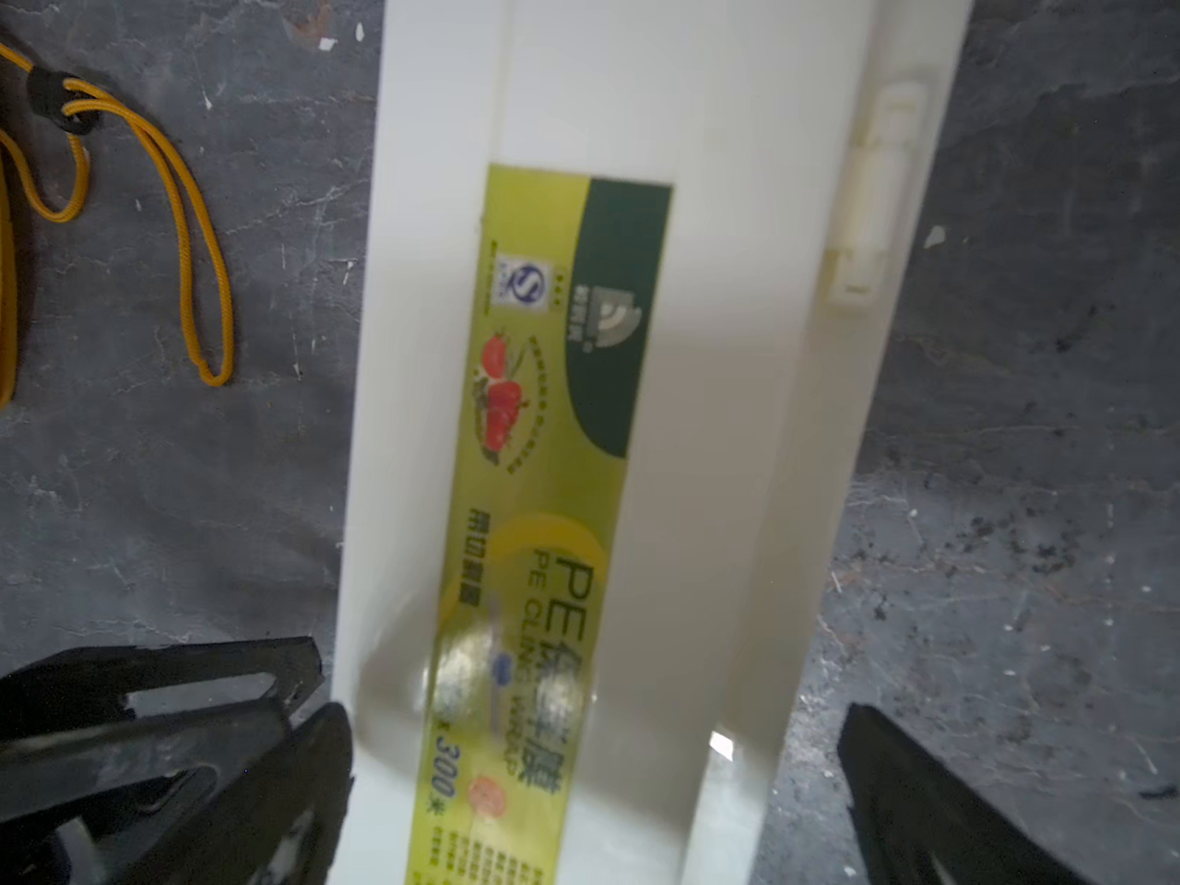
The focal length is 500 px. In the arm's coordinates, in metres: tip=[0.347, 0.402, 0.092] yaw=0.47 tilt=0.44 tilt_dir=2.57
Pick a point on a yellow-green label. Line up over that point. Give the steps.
Yellow-green label: at (571, 231)
Spot straight below the gripper: (617, 726)
Error right in the image ≈ -0.004 m
Error up in the image ≈ 0.081 m
Image right, in the arm's axes = (cos(yaw), sin(yaw)) = (cos(0.47), sin(0.47)) = (0.892, 0.453)
Image up, in the arm's axes = (-sin(yaw), cos(yaw)) = (-0.453, 0.892)
Move = error right × image right + error up × image up = -0.004 × (0.892, 0.453) + 0.081 × (-0.453, 0.892) = (-0.040, 0.070) m
Target = tip + move = (0.347, 0.402) + (-0.040, 0.070) = (0.307, 0.472) m
Length of the move = √((-0.040)² + 0.070²) = 0.081 m
Already lined up (within 0.02 m)? 0.081 ≥ 0.02, so no
